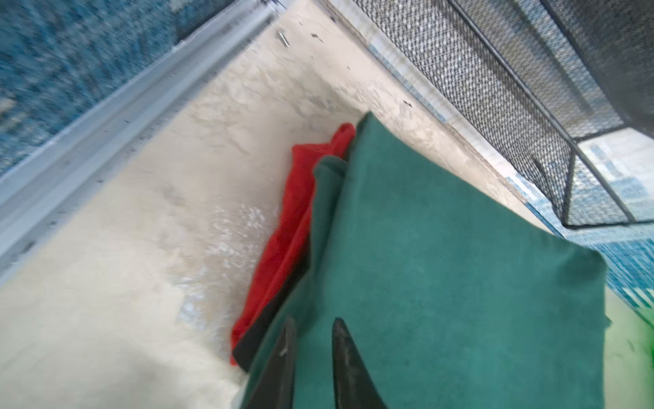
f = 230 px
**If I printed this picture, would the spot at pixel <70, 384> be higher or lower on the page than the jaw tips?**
Lower.

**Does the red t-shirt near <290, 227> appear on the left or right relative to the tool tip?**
Left.

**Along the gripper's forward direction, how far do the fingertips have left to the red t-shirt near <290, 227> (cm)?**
About 9 cm.

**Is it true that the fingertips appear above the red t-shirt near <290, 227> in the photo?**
No.

